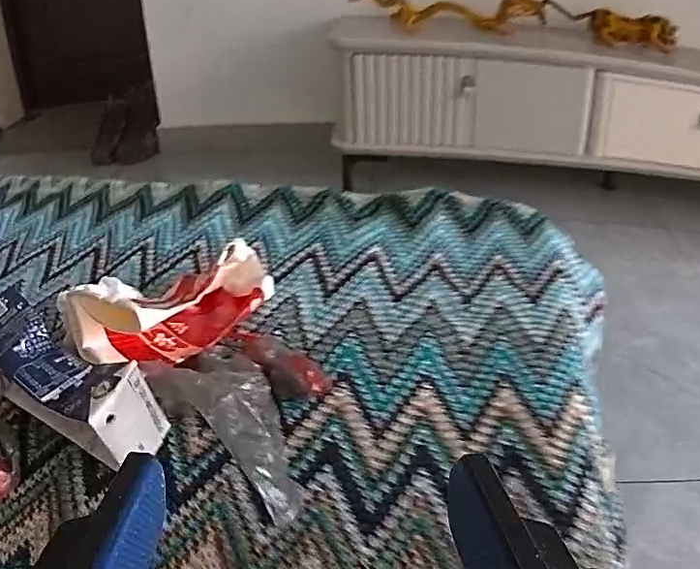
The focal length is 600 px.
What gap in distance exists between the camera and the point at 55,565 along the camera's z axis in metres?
0.074

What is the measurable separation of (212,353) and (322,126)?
1.513 metres

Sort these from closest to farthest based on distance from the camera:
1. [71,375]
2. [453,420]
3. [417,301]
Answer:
[71,375]
[453,420]
[417,301]

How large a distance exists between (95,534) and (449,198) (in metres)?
0.412

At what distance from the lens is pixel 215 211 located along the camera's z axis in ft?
1.544

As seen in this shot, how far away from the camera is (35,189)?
0.528 metres

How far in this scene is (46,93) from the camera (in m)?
2.420

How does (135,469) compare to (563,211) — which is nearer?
(135,469)

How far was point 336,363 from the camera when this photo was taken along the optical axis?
328 mm

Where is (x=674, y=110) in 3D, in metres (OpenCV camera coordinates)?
(0.818, -0.440, 1.299)

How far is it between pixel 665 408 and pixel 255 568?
0.890 metres

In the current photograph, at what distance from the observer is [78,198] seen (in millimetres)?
509

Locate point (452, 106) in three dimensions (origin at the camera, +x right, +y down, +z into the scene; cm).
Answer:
(24.8, -42.5, 137.1)

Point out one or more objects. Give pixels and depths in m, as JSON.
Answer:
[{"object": "TV cabinet", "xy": [612, 110], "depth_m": 1.329}, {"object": "carton", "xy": [61, 371], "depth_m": 0.268}, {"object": "red-and-white wrapper", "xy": [169, 311], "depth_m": 0.296}]

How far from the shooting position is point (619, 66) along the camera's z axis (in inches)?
49.78

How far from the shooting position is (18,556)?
0.724ft

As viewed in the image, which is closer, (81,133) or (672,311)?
(672,311)

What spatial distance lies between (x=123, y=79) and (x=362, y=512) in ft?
8.193
